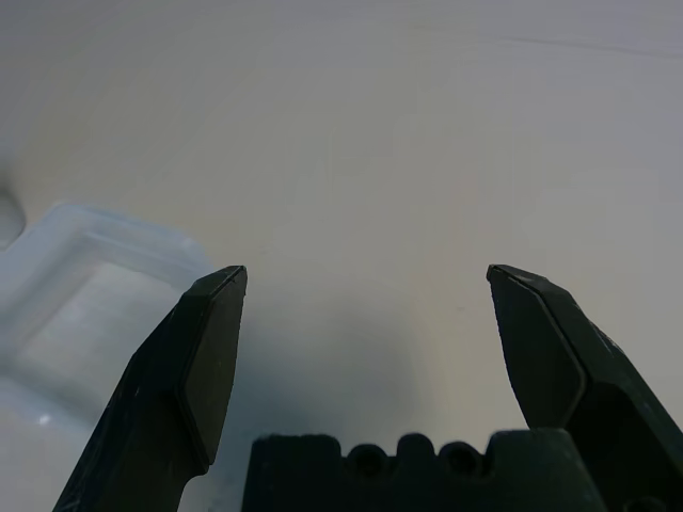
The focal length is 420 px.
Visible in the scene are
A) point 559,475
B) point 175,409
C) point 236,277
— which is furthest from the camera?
point 236,277

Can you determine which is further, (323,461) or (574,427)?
(574,427)

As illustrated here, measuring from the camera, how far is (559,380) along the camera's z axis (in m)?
0.085

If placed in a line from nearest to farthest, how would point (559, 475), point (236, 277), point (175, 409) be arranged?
point (559, 475), point (175, 409), point (236, 277)

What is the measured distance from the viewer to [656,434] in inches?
2.61

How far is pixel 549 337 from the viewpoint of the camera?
90 millimetres

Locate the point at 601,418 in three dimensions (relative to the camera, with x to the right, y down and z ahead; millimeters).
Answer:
(49, 30, 77)

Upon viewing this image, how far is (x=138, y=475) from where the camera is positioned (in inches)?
2.68

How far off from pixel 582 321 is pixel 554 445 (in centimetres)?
3.8

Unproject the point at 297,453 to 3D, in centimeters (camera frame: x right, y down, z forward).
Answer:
(-0.6, 2.9, 6.1)

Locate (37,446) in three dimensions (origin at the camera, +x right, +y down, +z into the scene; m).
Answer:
(-0.127, 0.081, 0.176)

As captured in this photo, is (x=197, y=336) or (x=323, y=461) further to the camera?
(x=197, y=336)

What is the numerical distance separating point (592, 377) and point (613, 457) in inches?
0.57

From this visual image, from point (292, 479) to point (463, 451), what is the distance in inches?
0.99

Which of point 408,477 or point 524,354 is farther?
point 524,354

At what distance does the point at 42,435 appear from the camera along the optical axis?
0.179 m

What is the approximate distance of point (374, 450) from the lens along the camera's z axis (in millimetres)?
62

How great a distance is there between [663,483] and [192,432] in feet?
0.266

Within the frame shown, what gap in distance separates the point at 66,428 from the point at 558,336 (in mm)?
197

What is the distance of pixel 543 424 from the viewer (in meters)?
0.091

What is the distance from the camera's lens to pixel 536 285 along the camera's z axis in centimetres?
10.3

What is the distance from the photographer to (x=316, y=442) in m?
0.062

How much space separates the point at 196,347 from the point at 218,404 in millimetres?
18
